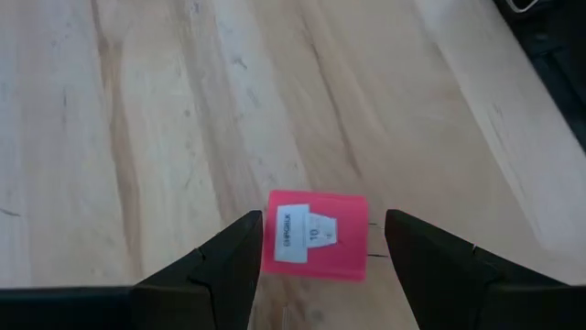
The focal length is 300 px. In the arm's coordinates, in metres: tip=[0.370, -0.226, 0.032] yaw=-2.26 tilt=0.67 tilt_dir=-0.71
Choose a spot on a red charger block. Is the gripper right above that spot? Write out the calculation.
Red charger block: at (334, 261)
Going straight down, the gripper lands at: (322, 219)
Error right in the picture ≈ 0.004 m
Error up in the picture ≈ -0.015 m
Picture right, in the arm's axes = (cos(yaw), sin(yaw)) = (cos(-2.26), sin(-2.26)) = (-0.636, -0.772)
Picture up, in the arm's axes = (-sin(yaw), cos(yaw)) = (0.772, -0.636)
Move = error right × picture right + error up × picture up = 0.004 × (-0.636, -0.772) + (-0.015) × (0.772, -0.636) = (-0.014, 0.006) m
Target = tip + move = (0.370, -0.226) + (-0.014, 0.006) = (0.356, -0.220) m
Distance to move = √((-0.014)² + 0.006²) = 0.015 m
Lined up (within 0.02 m)? 0.015 < 0.02, so yes
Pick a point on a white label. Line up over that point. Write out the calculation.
White label: at (289, 239)
Going straight down, the gripper lands at: (322, 219)
Error right in the picture ≈ -0.012 m
Error up in the picture ≈ -0.007 m
Picture right, in the arm's axes = (cos(yaw), sin(yaw)) = (cos(-2.26), sin(-2.26)) = (-0.636, -0.772)
Picture up, in the arm's axes = (-sin(yaw), cos(yaw)) = (0.772, -0.636)
Move = error right × picture right + error up × picture up = -0.012 × (-0.636, -0.772) + (-0.007) × (0.772, -0.636) = (0.002, 0.014) m
Target = tip + move = (0.370, -0.226) + (0.002, 0.014) = (0.372, -0.212) m
Distance to move = √(0.002² + 0.014²) = 0.014 m
Already lined up (within 0.02 m)? 0.014 < 0.02, so yes
